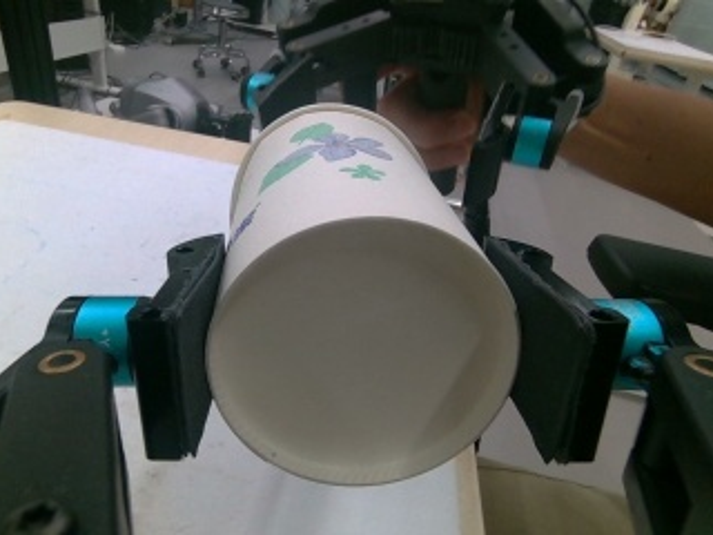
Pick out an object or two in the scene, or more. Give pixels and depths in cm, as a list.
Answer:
- paper cup (359, 324): 7.6 cm

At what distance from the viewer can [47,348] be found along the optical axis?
6.4cm

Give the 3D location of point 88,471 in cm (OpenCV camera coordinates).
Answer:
(-2.8, 2.1, 4.8)

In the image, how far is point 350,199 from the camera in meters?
0.075

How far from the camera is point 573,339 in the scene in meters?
0.071

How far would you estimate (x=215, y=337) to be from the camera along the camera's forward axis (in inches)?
2.96

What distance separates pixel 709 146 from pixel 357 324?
30.7 cm

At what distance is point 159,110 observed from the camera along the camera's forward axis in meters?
1.782

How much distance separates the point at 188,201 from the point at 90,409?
1.333 feet

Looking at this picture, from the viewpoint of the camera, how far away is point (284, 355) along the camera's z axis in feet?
0.252

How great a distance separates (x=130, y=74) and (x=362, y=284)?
10.430 feet

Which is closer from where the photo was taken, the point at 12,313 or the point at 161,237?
the point at 12,313

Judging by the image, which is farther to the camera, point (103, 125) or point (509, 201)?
point (509, 201)

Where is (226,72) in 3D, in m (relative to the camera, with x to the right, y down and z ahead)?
(-0.868, -1.295, 3.132)

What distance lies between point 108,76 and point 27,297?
2778mm

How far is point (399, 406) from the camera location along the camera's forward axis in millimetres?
83

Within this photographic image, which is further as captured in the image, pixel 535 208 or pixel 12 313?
pixel 535 208

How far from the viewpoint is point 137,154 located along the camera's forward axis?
49.7 cm
